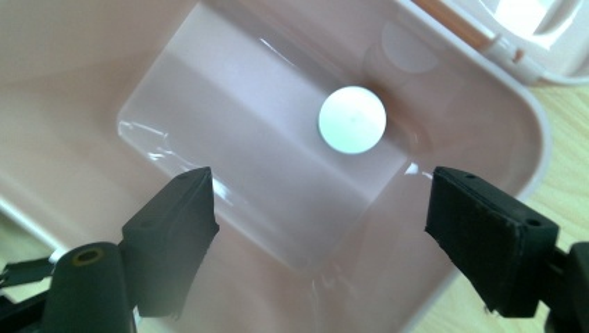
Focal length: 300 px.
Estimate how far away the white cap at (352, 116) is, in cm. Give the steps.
Physical span ≈ 3.9 cm
Edges: (352, 86), (352, 153)
Span in pixels = 153 - 86 = 67 px
Depth = focal length · physical span / span in pixels = 300 · 3.9 / 67 = 17.5 cm
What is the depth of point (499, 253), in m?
0.07
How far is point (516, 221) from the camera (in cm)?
6.5
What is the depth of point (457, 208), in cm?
8.3
